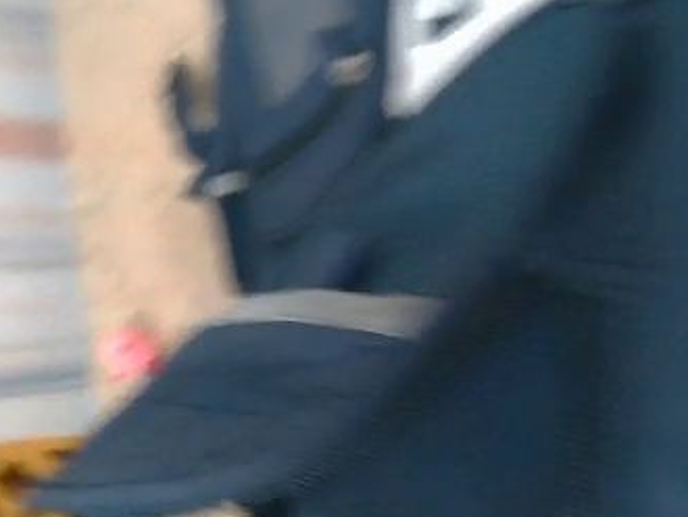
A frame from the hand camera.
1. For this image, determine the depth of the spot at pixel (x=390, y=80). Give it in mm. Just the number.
314
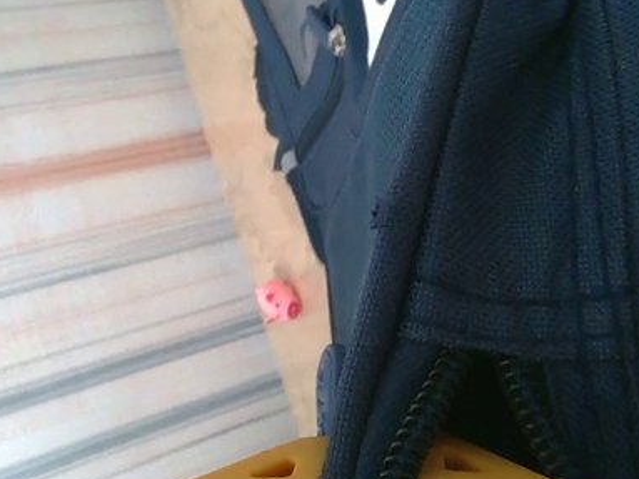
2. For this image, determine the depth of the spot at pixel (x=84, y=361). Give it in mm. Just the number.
723
